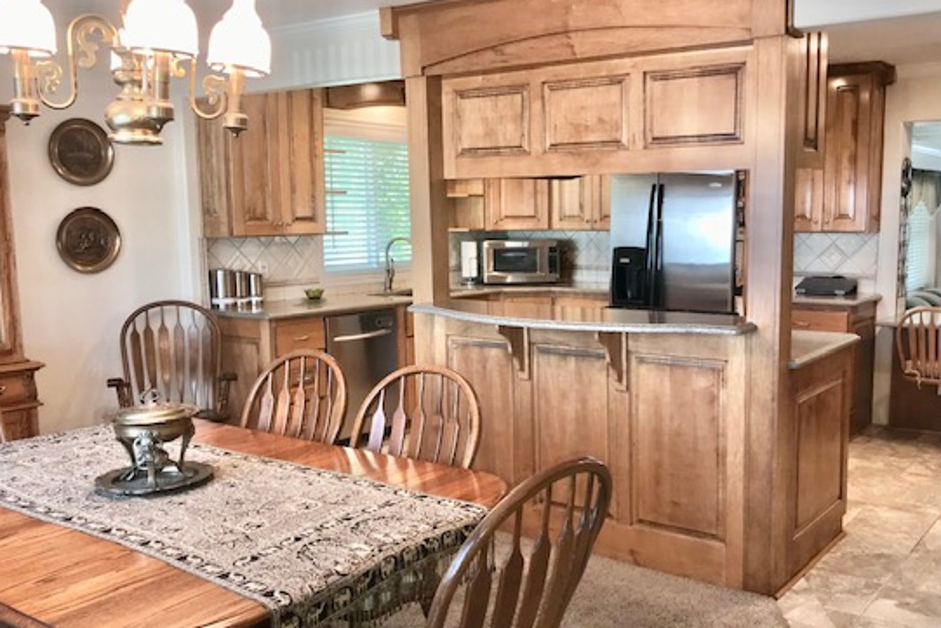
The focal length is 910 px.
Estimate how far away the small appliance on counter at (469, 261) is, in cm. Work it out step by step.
Opposite edges: (469, 240), (470, 283)
Physical span ≈ 32.0 cm
Span in the image = √((470 - 469)² + (283 - 240)²) = 43 px
Distance from the camera = focal length · physical span / span in the image = 910 · 32.0 / 43 = 677.2 cm
